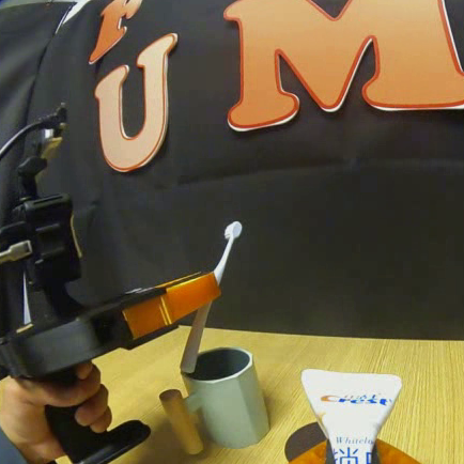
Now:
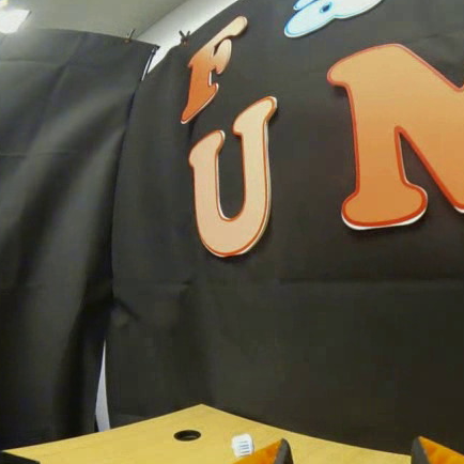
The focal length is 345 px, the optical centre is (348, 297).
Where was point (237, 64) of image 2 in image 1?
[146, 9]
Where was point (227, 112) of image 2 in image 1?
[132, 50]
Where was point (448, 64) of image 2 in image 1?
[328, 0]
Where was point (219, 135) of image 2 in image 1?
[124, 69]
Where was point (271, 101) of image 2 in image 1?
[172, 36]
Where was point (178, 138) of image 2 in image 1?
[85, 77]
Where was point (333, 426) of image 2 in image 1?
[233, 311]
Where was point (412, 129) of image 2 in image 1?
[289, 51]
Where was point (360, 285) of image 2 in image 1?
[244, 179]
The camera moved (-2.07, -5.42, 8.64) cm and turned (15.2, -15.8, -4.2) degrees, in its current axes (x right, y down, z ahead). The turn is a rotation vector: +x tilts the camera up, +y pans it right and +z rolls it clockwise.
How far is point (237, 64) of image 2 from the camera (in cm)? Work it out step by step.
Same point in image 1: (146, 9)
Lens distortion: too large to triangulate
Depth by eye ≈ 56.8 cm
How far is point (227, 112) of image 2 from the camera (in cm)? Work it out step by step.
Same point in image 1: (132, 50)
Lens distortion: too large to triangulate
Depth by eye ≈ 58.6 cm
